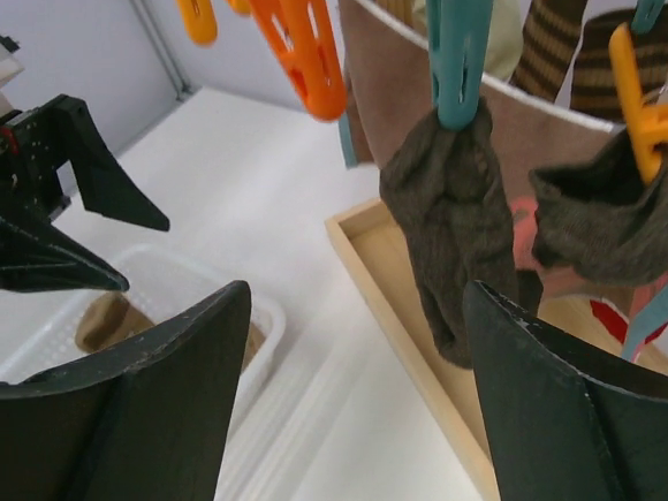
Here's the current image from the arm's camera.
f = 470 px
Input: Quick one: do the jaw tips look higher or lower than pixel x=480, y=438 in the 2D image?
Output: higher
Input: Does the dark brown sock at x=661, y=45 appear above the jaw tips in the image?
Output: yes
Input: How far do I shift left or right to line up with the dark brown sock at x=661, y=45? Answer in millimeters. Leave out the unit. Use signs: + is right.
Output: +196
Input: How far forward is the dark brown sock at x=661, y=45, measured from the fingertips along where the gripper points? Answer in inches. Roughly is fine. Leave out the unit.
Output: 8
